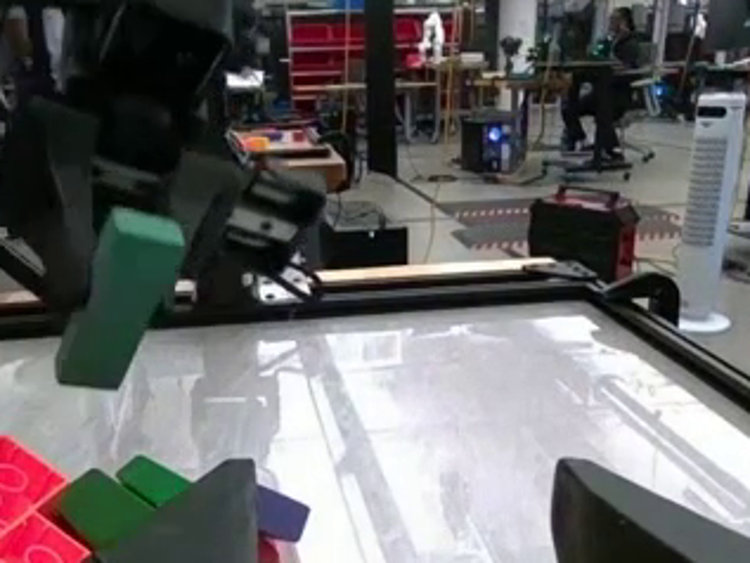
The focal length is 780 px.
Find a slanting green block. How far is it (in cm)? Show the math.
Position in the image: (119, 299)
Edges: (92, 387), (154, 213)
Size in the image = √((154 − 92)² + (387 − 213)²) = 185 px
True size ≈ 6.7 cm
Depth = focal length × true size / size in the image = 780 × 6.7 / 185 = 28.2 cm
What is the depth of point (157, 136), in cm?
32.0
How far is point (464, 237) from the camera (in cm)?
332.5
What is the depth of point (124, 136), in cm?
31.5
